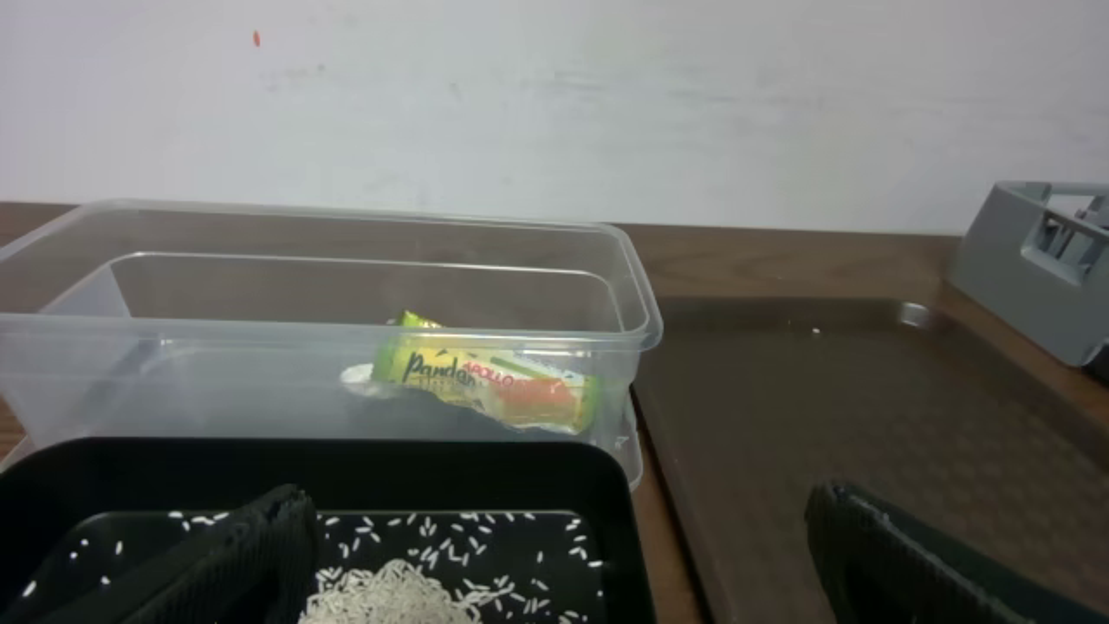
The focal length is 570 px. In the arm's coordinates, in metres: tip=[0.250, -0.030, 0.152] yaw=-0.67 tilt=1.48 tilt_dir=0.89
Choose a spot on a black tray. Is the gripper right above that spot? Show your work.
Black tray: pixel (94, 491)
Where the gripper would land: below the picture
Offset right in the picture ≈ -0.201 m
Offset up in the picture ≈ 0.114 m
Picture right, in the arm's axes = (cos(yaw), sin(yaw)) = (cos(-0.67), sin(-0.67)) = (0.784, -0.621)
Picture up, in the arm's axes = (-sin(yaw), cos(yaw)) = (0.621, 0.784)
Move = offset right × picture right + offset up × picture up = -0.201 × (0.784, -0.621) + 0.114 × (0.621, 0.784) = (-0.087, 0.214) m
Target = tip + move = (0.250, -0.030) + (-0.087, 0.214) = (0.163, 0.184) m
Length of the move = √((-0.087)² + 0.214²) = 0.231 m
Lined up (within 0.02 m)? 0.231 ≥ 0.02, so no
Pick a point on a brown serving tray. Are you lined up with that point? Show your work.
Brown serving tray: pixel (803, 390)
Where the gripper would land: below the picture
Offset right in the picture ≈ 0.186 m
Offset up in the picture ≈ 0.240 m
Picture right, in the arm's axes = (cos(yaw), sin(yaw)) = (cos(-0.67), sin(-0.67)) = (0.784, -0.621)
Picture up, in the arm's axes = (-sin(yaw), cos(yaw)) = (0.621, 0.784)
Move = offset right × picture right + offset up × picture up = 0.186 × (0.784, -0.621) + 0.240 × (0.621, 0.784) = (0.295, 0.073) m
Target = tip + move = (0.250, -0.030) + (0.295, 0.073) = (0.545, 0.043) m
Length of the move = √(0.295² + 0.073²) = 0.304 m
Lined up (within 0.02 m)? 0.304 ≥ 0.02, so no
